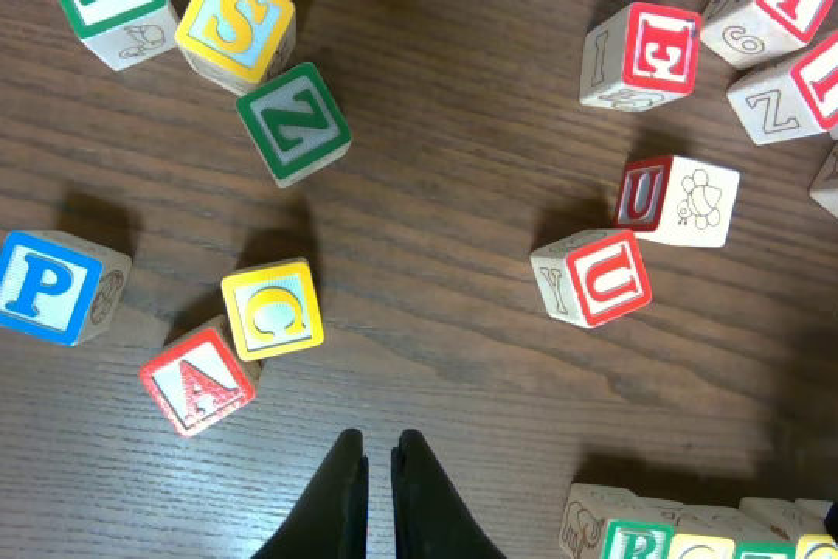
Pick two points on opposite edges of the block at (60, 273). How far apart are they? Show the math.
Real size ≈ 3.4 cm
Opposite edges: (39, 337), (73, 237)
Size in the image = √((73 - 39)² + (337 - 237)²) = 106 px
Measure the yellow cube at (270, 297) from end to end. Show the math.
Real size ≈ 3.1 cm
Opposite edges: (263, 265), (283, 353)
Size in the image = √((283 - 263)² + (353 - 265)²) = 90 px
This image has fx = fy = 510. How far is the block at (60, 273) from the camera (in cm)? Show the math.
Distance from the camera = focal length · real size / size in the image = 510 · 3.4 / 106 = 16.4 cm
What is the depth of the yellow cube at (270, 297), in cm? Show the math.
Distance from the camera = focal length · real size / size in the image = 510 · 3.1 / 90 = 17.6 cm
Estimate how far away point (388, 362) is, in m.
0.21
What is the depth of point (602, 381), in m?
0.23
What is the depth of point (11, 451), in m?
0.19
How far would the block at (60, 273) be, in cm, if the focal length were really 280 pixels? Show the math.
Distance from the camera = focal length · real size / size in the image = 280 · 3.4 / 106 = 9.0 cm
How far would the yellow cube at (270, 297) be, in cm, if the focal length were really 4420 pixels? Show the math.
Distance from the camera = focal length · real size / size in the image = 4420 · 3.1 / 90 = 152.2 cm
